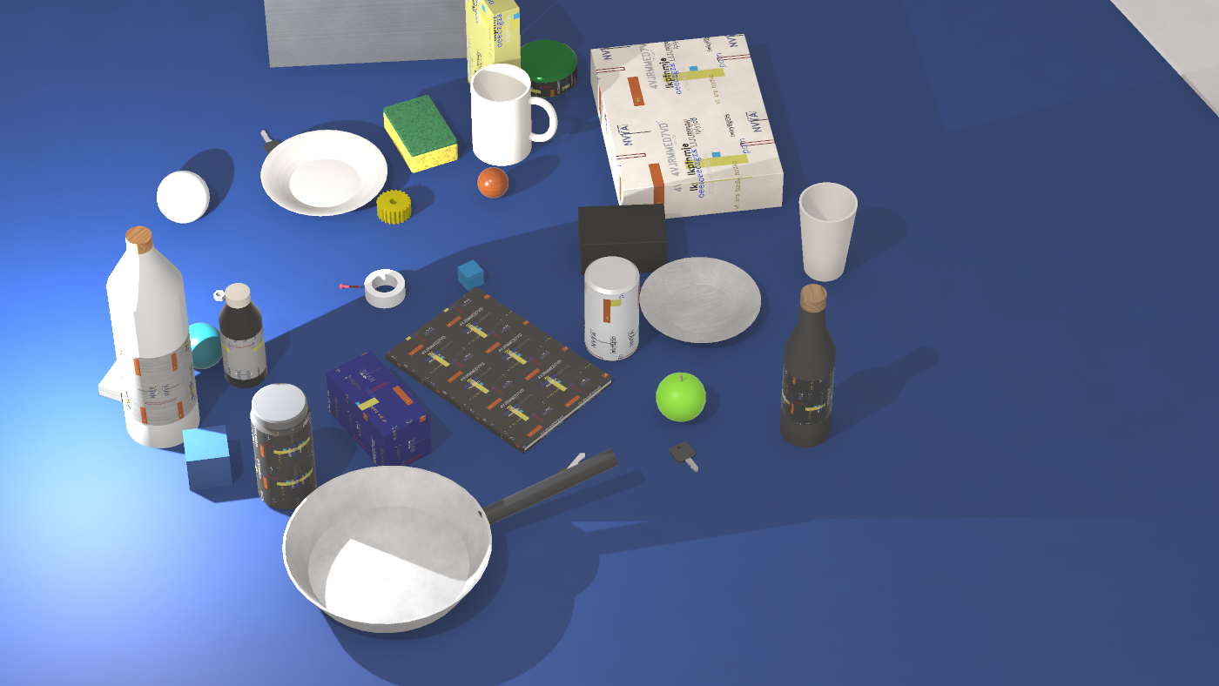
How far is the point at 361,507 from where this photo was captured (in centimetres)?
400.5

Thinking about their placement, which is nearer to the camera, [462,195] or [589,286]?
[589,286]

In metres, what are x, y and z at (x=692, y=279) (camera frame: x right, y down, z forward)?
(0.104, -0.080, 4.271)

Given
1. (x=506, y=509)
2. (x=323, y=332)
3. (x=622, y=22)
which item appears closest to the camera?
(x=506, y=509)

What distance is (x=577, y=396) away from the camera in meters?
4.127

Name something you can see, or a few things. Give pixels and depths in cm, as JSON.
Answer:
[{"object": "cup", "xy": [826, 229], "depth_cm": 420.2}, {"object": "can", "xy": [549, 67], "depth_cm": 450.8}]

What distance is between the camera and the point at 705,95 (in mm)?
4434

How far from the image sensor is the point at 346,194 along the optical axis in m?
4.381

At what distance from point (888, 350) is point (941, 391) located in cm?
9.2

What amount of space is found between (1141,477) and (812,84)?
2.585ft

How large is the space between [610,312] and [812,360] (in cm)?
27.8

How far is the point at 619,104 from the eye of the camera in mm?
4422

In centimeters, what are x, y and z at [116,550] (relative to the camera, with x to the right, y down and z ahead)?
(-57.2, 24.1, 396.7)

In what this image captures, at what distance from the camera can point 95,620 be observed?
3.894 m

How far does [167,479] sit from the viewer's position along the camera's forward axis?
404.5 centimetres

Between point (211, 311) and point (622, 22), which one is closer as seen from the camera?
point (211, 311)

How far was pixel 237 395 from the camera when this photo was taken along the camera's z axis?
4.140 meters

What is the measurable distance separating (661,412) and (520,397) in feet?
0.567
